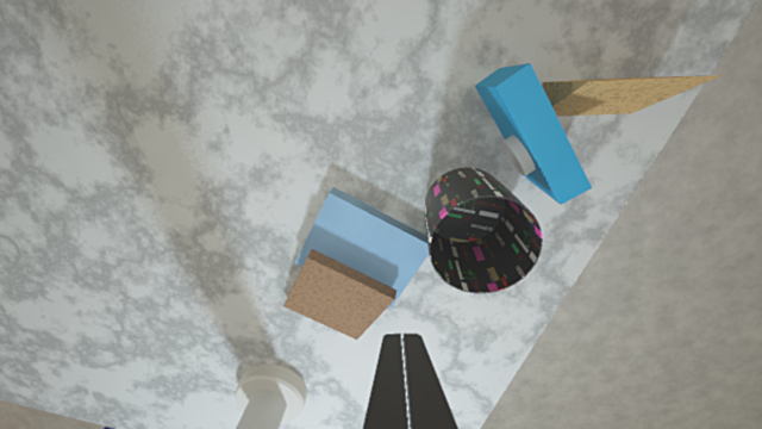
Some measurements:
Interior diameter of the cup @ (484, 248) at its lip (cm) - 7.7 cm
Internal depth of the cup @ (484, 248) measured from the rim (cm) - 7.9 cm
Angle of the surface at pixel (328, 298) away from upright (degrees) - 73 degrees
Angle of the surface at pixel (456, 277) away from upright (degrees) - 0 degrees
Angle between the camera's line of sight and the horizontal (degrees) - 67 degrees
